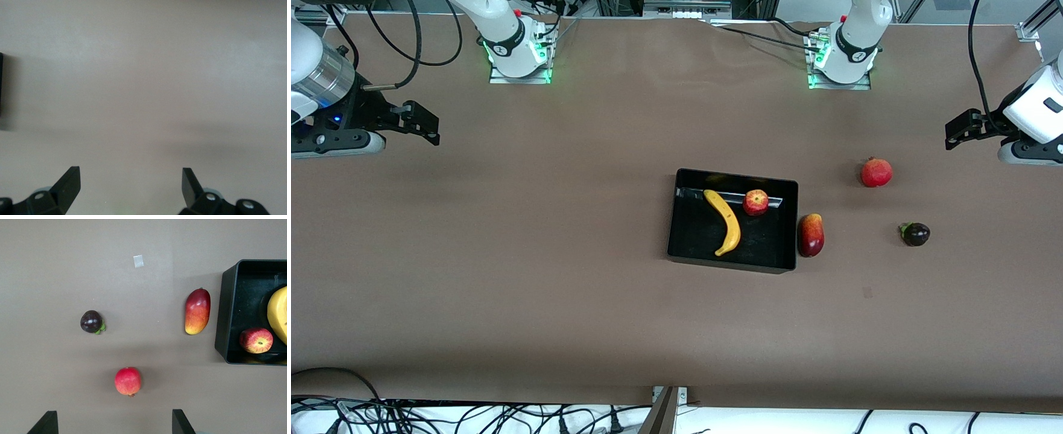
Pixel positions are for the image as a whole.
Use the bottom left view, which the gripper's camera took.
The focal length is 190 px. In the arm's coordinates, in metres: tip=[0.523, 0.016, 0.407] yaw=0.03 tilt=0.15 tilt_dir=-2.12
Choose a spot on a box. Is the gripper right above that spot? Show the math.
Box: pixel (224, 309)
Going straight down, the gripper lands at: (136, 332)
Error right in the picture ~ 0.225 m
Error up in the picture ~ 0.067 m
Picture right, in the arm's axes = (cos(yaw), sin(yaw)) = (cos(0.03), sin(0.03)) = (1.000, 0.030)
Picture up, in the arm's axes = (-sin(yaw), cos(yaw)) = (-0.030, 1.000)
Move = error right * picture right + error up * picture up = 0.225 * (1.000, 0.030) + 0.067 * (-0.030, 1.000) = (0.223, 0.074) m
Target = tip + move = (0.523, 0.016) + (0.223, 0.074) = (0.746, 0.090) m
Distance to move = sqrt(0.223**2 + 0.074**2) = 0.235 m
Lined up (within 0.02 m)? 0.235 >= 0.02, so no
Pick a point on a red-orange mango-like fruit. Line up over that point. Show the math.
Red-orange mango-like fruit: pixel (197, 311)
Going straight down, the gripper lands at: (136, 332)
Error right in the picture ~ 0.156 m
Error up in the picture ~ 0.063 m
Picture right, in the arm's axes = (cos(yaw), sin(yaw)) = (cos(0.03), sin(0.03)) = (1.000, 0.030)
Picture up, in the arm's axes = (-sin(yaw), cos(yaw)) = (-0.030, 1.000)
Move = error right * picture right + error up * picture up = 0.156 * (1.000, 0.030) + 0.063 * (-0.030, 1.000) = (0.154, 0.068) m
Target = tip + move = (0.523, 0.016) + (0.154, 0.068) = (0.677, 0.084) m
Distance to move = sqrt(0.154**2 + 0.068**2) = 0.168 m
Already lined up (within 0.02 m)? 0.168 >= 0.02, so no
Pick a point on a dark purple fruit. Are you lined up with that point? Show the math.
Dark purple fruit: pixel (90, 321)
Going straight down, the gripper lands at: (136, 332)
Error right in the picture ~ -0.117 m
Error up in the picture ~ 0.039 m
Picture right, in the arm's axes = (cos(yaw), sin(yaw)) = (cos(0.03), sin(0.03)) = (1.000, 0.030)
Picture up, in the arm's axes = (-sin(yaw), cos(yaw)) = (-0.030, 1.000)
Move = error right * picture right + error up * picture up = -0.117 * (1.000, 0.030) + 0.039 * (-0.030, 1.000) = (-0.118, 0.035) m
Target = tip + move = (0.523, 0.016) + (-0.118, 0.035) = (0.405, 0.051) m
Distance to move = sqrt((-0.118)**2 + 0.035**2) = 0.123 m
Lined up (within 0.02 m)? 0.123 >= 0.02, so no
